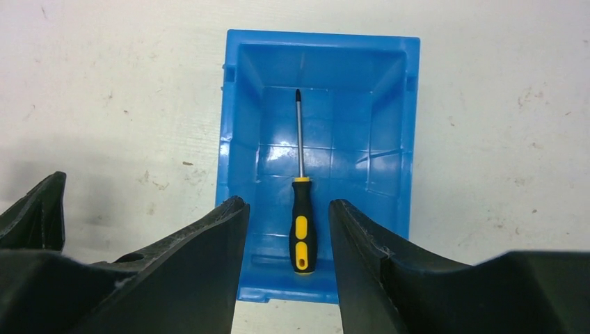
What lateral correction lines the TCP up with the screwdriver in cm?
1.4 centimeters right.
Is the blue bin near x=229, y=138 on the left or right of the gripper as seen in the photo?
I'd say left.
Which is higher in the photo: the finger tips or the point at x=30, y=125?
In the photo, the point at x=30, y=125 appears higher than the finger tips.
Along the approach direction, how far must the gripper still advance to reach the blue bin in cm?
That'd be 8.8 centimeters.
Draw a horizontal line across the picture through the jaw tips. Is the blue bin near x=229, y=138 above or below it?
The blue bin near x=229, y=138 appears above the jaw tips in the picture.
